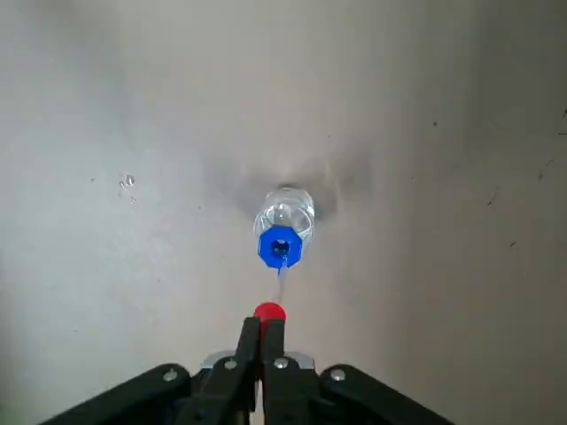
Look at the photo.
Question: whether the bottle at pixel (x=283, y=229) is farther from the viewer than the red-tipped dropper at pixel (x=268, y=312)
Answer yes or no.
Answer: Yes

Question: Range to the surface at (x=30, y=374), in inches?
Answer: 18.7 in

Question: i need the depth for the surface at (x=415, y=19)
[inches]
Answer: 11.9 in

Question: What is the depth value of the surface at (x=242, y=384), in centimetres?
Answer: 10.3 cm

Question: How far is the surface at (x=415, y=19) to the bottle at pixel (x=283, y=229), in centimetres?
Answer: 22.2 cm

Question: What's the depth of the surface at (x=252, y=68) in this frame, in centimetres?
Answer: 32.7 cm

